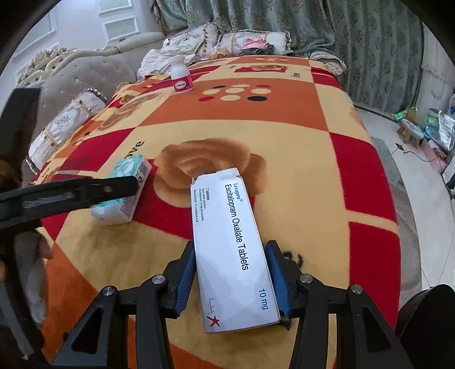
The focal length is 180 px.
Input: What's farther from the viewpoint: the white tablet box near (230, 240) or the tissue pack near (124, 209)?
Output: The tissue pack.
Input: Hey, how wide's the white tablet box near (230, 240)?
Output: 0.040 meters.
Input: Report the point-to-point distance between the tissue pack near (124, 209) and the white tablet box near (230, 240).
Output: 0.104 meters.
